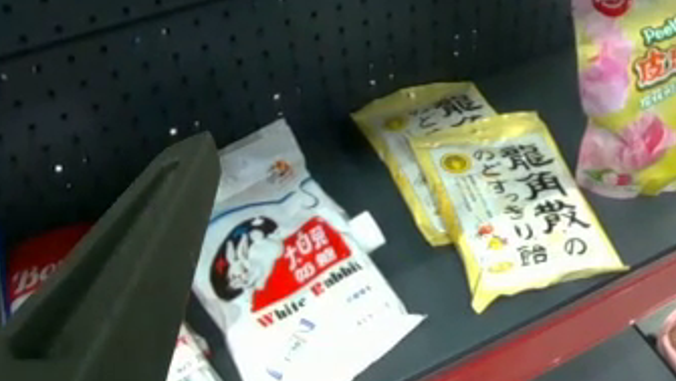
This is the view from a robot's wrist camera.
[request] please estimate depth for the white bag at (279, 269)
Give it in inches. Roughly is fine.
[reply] From the lens, the white bag at (279, 269) is about 20in away.
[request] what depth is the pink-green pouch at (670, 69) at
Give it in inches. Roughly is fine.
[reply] From where the picture was taken, the pink-green pouch at (670, 69) is about 19in away.
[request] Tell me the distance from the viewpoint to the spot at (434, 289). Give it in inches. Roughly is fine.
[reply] The depth of the spot at (434, 289) is 20in.
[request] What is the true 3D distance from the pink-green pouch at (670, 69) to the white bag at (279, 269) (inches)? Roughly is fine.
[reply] The actual distance between the pink-green pouch at (670, 69) and the white bag at (279, 269) is close to 13in.
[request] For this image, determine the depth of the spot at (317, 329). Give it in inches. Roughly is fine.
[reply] The spot at (317, 329) is at a depth of 19in.
